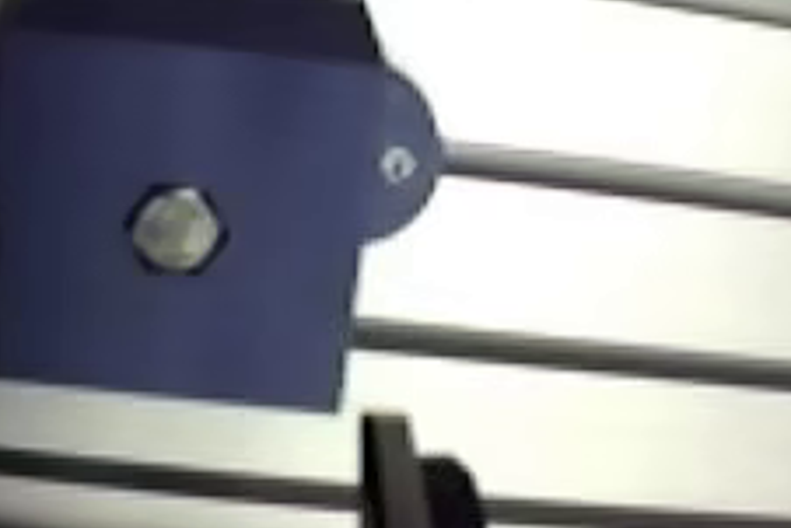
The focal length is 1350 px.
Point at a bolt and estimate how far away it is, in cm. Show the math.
Pixel: (173, 222)
Edge pixels: (155, 189), (195, 270)
Apparent span = sqrt((195 - 155)^2 + (270 - 189)^2) = 90 px
Actual span ≈ 1.7 cm
Depth = focal length * actual span / apparent span = 1350 * 1.7 / 90 = 25.5 cm
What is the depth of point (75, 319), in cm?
26.8
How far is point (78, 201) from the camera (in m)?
0.258
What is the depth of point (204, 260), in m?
0.264
